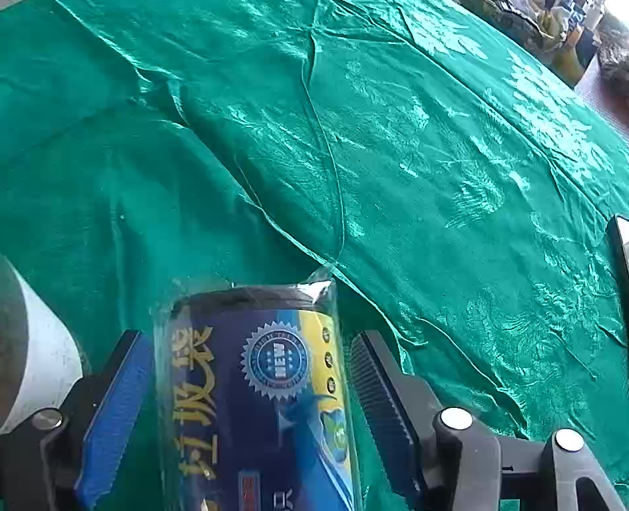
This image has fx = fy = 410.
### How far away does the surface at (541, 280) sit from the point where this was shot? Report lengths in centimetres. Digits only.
27.1

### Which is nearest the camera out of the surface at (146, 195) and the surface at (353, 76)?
surface at (146, 195)

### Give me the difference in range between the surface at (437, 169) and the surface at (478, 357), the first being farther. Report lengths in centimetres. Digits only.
6.8

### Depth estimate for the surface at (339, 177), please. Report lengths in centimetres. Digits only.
27.0

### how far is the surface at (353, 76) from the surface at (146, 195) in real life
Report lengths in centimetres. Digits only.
20.6

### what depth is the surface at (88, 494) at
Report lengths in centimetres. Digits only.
5.9

